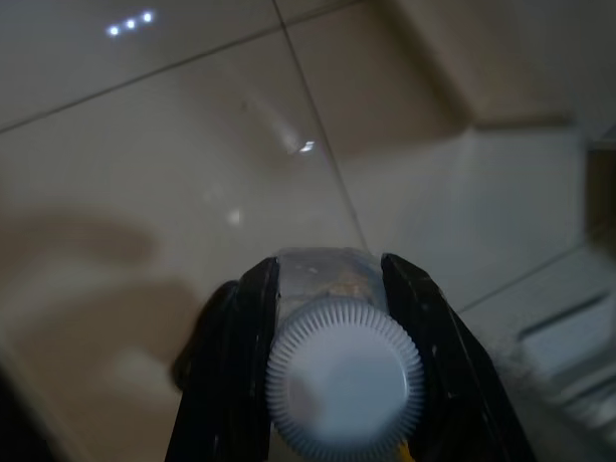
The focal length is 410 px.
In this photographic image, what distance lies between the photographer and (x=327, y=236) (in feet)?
2.10

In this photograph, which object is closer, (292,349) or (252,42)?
(292,349)

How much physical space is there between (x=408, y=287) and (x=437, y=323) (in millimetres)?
10

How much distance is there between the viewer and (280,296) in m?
0.09

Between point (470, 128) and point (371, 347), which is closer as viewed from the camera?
point (371, 347)

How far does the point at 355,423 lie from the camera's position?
0.07 metres

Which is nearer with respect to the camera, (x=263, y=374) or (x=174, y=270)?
(x=263, y=374)

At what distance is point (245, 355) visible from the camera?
73mm

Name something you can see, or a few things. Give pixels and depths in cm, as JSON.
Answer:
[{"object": "white-capped bottle", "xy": [344, 377], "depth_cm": 6.9}]

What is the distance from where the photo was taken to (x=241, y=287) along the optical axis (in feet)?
0.29

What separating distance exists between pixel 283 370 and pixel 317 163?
57.1 cm

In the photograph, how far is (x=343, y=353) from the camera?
0.233 feet

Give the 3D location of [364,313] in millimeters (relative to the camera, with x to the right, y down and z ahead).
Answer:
(10, 15, 75)

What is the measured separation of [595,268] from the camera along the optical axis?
83.4 centimetres

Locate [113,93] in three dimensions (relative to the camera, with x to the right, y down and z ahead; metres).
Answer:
(-0.262, -0.185, 0.546)

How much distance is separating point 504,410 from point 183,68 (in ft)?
1.94

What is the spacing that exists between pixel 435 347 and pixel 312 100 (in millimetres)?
582

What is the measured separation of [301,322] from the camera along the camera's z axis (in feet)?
0.24
